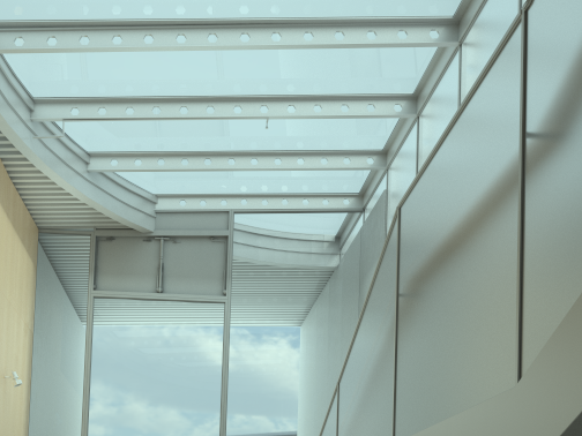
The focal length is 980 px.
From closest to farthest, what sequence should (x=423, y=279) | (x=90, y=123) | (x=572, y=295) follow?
(x=572, y=295) → (x=423, y=279) → (x=90, y=123)

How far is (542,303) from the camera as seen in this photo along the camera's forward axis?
2.43 m

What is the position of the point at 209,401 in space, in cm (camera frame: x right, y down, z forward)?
(-115, 258, 1392)

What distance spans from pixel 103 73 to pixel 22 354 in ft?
13.9

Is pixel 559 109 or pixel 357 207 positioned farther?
pixel 357 207

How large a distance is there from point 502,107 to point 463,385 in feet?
2.62

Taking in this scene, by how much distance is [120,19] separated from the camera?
9.80 m

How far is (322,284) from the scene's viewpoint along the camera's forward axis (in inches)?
576

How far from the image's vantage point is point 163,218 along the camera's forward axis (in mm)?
14710

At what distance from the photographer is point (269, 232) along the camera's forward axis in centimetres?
1481

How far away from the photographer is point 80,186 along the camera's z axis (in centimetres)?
1275

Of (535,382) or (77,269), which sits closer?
(535,382)

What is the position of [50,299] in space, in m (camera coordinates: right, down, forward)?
(-3.47, 1.13, 14.16)

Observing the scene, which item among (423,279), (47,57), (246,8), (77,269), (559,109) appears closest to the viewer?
(559,109)

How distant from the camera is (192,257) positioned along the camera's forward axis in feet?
47.9

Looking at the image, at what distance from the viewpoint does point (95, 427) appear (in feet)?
44.7

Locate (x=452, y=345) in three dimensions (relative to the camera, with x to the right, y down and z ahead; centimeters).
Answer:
(52, 41, 321)

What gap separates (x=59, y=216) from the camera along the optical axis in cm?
1388

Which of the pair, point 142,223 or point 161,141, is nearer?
point 161,141

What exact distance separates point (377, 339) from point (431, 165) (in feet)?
3.44

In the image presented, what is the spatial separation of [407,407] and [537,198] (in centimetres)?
144

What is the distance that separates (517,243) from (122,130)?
10.1 m

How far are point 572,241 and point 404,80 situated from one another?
929cm
